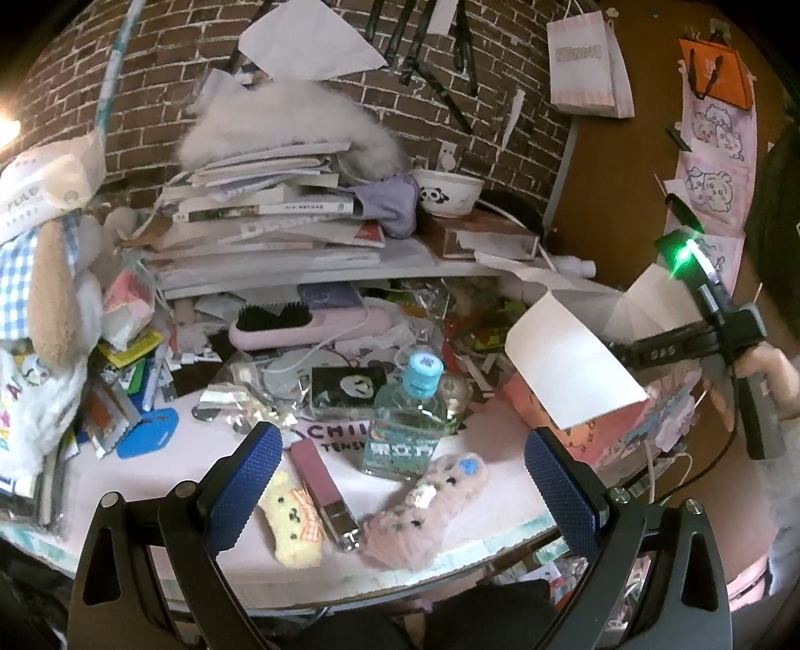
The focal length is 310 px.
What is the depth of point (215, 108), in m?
0.314
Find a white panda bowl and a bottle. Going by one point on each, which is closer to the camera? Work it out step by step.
White panda bowl: pixel (448, 195), depth: about 39.2 cm
Bottle: pixel (409, 416), depth: about 18.7 cm
Compare the depths: 18.7 < 39.2
Closer: bottle
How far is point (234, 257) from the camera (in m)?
0.324
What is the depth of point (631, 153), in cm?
45.3
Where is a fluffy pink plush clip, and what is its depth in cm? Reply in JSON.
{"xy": [404, 536], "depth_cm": 15.8}
